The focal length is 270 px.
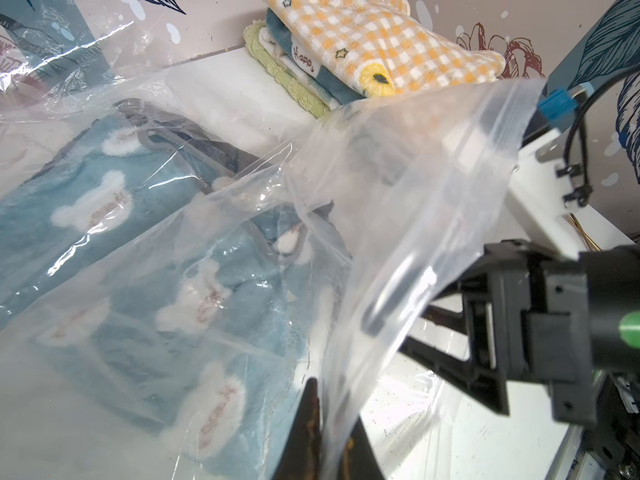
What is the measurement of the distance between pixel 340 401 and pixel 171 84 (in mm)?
485

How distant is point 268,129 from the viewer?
40.1 cm

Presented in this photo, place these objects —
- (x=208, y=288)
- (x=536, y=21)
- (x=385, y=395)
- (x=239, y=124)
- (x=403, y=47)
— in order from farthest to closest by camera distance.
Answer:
(x=536, y=21) > (x=239, y=124) > (x=403, y=47) > (x=385, y=395) > (x=208, y=288)

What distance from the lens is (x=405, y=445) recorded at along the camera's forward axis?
260 mm

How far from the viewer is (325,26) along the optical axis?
0.353 metres

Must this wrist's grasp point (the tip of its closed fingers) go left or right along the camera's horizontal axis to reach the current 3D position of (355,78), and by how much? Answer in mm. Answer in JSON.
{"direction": "right", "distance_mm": 42}

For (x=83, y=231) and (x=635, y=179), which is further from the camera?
(x=635, y=179)

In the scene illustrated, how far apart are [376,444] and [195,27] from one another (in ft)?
2.014

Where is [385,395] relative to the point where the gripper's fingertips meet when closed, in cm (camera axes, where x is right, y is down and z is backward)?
(6.5, 9.9, -17.9)

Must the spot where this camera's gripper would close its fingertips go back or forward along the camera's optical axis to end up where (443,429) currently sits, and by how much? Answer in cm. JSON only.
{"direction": "forward", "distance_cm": 17.6}

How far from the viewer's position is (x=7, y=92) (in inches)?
13.87

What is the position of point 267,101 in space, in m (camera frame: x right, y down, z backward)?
(-0.084, -0.208, -0.429)

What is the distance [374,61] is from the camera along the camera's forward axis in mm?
327

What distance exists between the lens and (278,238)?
0.249 metres

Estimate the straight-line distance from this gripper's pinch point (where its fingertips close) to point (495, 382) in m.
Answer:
0.083

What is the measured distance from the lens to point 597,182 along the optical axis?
0.500 metres

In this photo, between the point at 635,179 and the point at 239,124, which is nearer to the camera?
the point at 239,124

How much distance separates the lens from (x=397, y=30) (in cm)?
35.6

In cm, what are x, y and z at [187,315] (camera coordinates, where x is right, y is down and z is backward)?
(-10.5, 5.6, -21.6)

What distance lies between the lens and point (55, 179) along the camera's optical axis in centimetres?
23.7

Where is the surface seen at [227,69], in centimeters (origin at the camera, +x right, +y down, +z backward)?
(-15.4, -26.7, -44.8)

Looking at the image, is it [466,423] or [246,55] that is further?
[246,55]

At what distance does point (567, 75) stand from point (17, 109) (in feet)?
2.745

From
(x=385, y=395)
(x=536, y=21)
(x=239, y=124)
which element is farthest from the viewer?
(x=536, y=21)

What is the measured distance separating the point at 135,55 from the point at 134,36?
0.024m

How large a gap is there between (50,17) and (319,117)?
1.194ft

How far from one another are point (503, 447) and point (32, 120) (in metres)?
0.652
